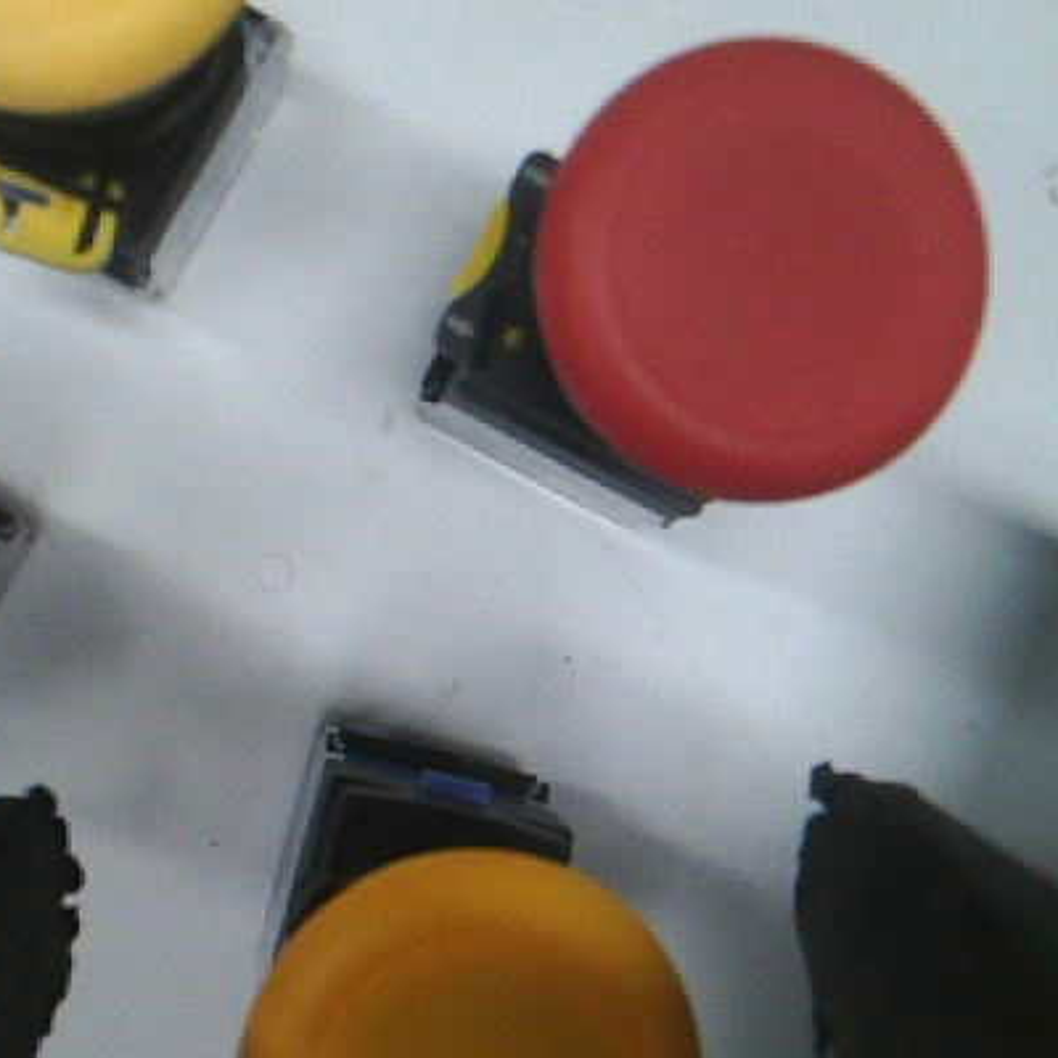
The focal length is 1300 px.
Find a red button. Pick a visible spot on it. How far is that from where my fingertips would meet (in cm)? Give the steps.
Where the fingertips would meet: pixel (429, 952), depth ~ 11.6 cm
Red button: pixel (763, 257), depth ~ 10.8 cm
Forward = object depth - fingertip depth = 10.8 - 11.6 = -0.8 cm
Right of the fingertips ~ 2.7 cm
Down from the fingertips ~ -6.0 cm
Distance = sqrt(forward**2 + right**2 + down**2) = sqrt((-0.8)**2 + 2.7**2 + (-6.0)**2) = 6.6 cm
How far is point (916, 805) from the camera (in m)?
0.107
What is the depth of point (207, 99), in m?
0.142
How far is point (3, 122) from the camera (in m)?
0.134
